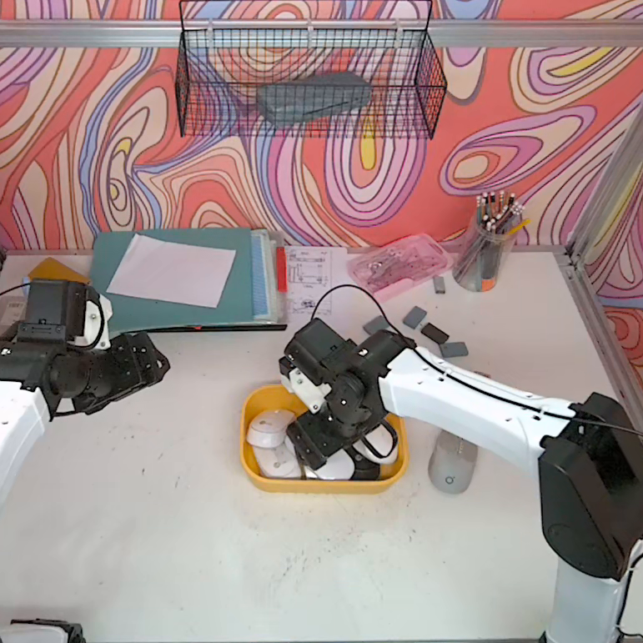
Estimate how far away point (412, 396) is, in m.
0.601
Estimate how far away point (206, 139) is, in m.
1.078
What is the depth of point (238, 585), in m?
0.834
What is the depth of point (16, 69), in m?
0.975
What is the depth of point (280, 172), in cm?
113.3
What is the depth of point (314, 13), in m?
0.918
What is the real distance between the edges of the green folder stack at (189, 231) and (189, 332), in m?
0.231
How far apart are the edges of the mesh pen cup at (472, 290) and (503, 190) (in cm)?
19.4
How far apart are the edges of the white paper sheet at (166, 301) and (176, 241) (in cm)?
14.2
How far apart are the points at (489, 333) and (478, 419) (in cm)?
60.3
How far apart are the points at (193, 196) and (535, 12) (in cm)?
63.8
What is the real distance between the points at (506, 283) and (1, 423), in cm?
97.2
